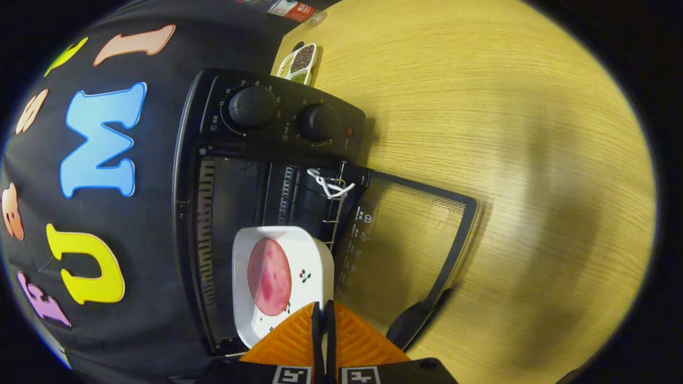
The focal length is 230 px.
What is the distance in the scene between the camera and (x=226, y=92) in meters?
0.14

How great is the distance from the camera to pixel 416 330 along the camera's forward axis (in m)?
0.15

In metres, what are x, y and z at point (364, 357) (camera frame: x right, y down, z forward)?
(0.011, 0.080, 0.071)

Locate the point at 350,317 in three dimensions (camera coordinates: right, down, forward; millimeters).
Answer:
(6, 82, 111)

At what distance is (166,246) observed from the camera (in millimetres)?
500

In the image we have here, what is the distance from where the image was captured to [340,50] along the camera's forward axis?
301 mm

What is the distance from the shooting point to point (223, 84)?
13.5cm

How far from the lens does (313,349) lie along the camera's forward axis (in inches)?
3.04

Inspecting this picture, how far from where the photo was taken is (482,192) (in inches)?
6.25

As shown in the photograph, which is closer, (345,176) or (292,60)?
(345,176)

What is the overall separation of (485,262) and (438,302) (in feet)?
0.21

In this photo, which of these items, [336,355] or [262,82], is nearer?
[336,355]

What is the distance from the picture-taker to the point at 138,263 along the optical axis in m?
0.44

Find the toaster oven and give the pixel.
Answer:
(268, 189)

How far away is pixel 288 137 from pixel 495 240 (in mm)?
195

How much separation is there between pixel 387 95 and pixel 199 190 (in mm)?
222

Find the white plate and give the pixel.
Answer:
[282,281]

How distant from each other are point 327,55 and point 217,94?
0.28 meters

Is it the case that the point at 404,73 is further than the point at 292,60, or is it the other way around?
the point at 292,60
